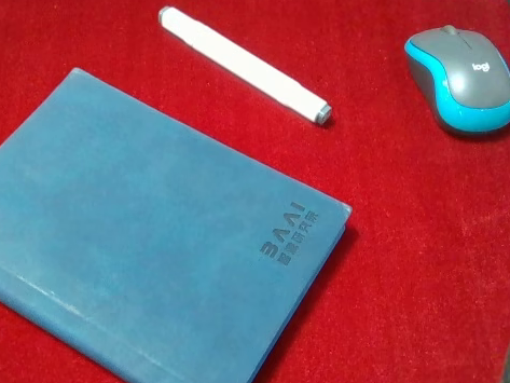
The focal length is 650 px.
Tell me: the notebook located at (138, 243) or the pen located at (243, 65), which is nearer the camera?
The notebook

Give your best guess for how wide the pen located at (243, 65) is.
Around 19 mm

